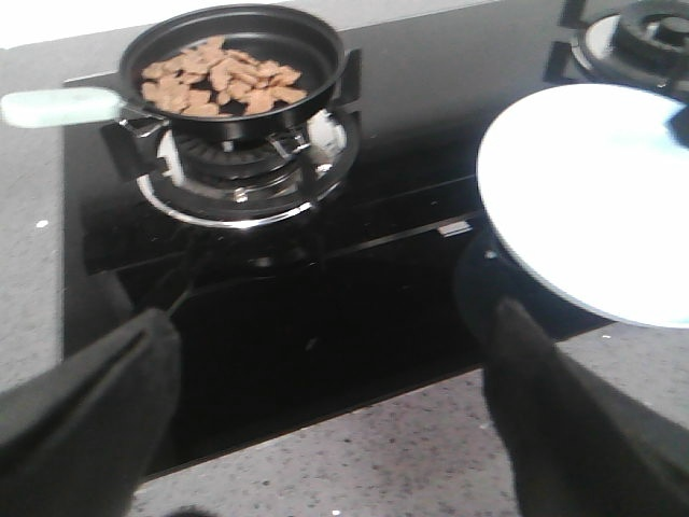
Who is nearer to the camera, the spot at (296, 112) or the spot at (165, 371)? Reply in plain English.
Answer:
the spot at (165, 371)
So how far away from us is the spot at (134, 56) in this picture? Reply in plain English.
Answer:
Around 39.9 cm.
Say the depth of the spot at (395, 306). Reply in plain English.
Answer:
Looks like 34.4 cm.
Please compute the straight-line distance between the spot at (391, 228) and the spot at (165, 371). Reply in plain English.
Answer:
Best guess: 30.2 cm.
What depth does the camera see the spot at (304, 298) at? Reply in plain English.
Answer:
It's about 34.9 cm away.
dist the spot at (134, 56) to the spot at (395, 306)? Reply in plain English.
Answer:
approx 26.9 cm
